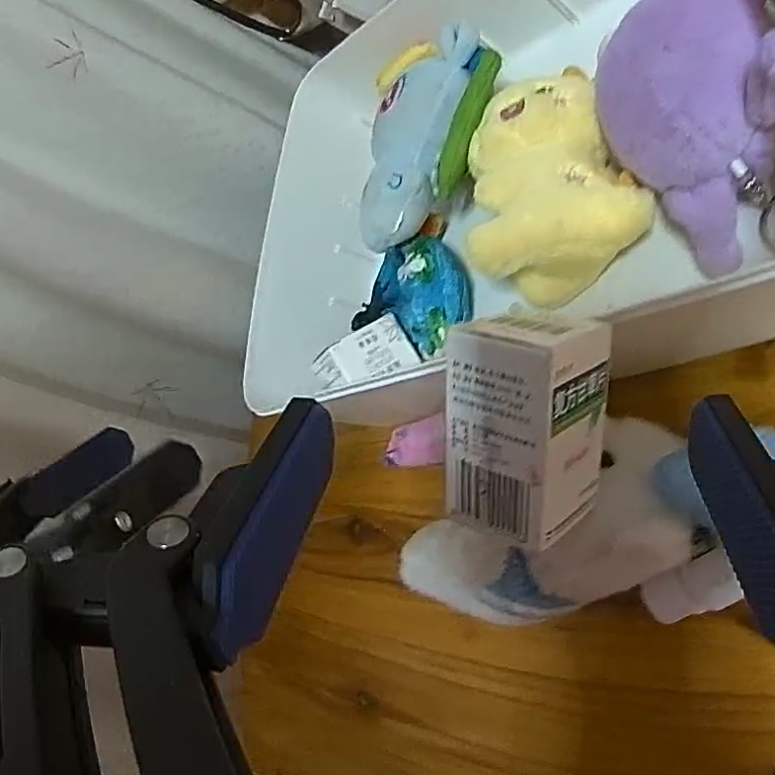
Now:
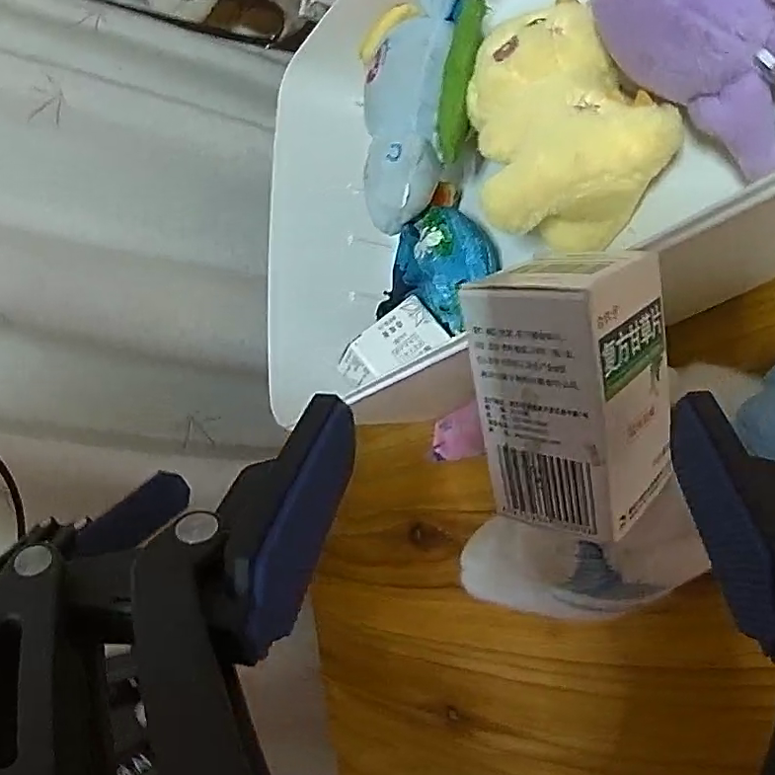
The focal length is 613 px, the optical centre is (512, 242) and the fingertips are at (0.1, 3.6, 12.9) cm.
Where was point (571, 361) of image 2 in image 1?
[528, 401]
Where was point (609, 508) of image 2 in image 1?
[540, 523]
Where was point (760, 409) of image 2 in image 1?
[675, 465]
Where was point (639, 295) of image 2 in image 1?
[591, 357]
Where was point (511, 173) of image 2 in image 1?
[499, 224]
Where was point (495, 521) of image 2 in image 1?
[439, 523]
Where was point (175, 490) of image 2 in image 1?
[119, 446]
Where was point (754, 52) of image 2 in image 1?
[728, 161]
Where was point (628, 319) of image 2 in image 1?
[579, 375]
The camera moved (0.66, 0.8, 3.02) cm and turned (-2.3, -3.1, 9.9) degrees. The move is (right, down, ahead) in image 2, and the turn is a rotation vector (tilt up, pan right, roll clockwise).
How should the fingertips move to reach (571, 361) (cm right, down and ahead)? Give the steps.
Same point in image 1: (528, 401)
Lens distortion: small
With the camera's turn undone = (528, 401) rotated by (2.3, 3.1, -9.9) degrees = (586, 368)
Shift in x = 586 - 571 = 15 px
Pixels from centre = 586 - 512 = 74 px
Depth = (focal length * move right - pixels from centre * move ahead) / shift = (613 * 0.66 - 74 * 3.02) / 15 = (404.58 - 223.48) / 15 = 181.1 / 15 = 12.1 cm
Right of the camera = (x - centre x) * depth / focal length = (571 - 512) * 12.1 / 613 = 1.2 cm
Down from the camera = (y - centre y) * depth / focal length = (361 - 242) * 12.1 / 613 = 2.3 cm
From the fingertips = (right, down, depth) - fingertips = (1.2, 2.3, 12.1) - (0.1, 3.6, 12.9) = (1.1, -1.3, -0.8) cm
Is that point where the fingertips would close? maybe
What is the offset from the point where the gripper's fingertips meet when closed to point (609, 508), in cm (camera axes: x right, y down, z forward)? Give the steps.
Same point in image 1: (540, 523)
Lens distortion: too large to triangulate
Depth by eye: about 11.9 cm
Right of the camera: about 2.0 cm
Down from the camera: about 5.6 cm
From the fingertips = (right, down, depth) - fingertips = (2.0, 5.6, 11.9) - (0.1, 3.6, 12.9) = (1.9, 2.0, -1.0) cm
Is that point where the fingertips would close? maybe
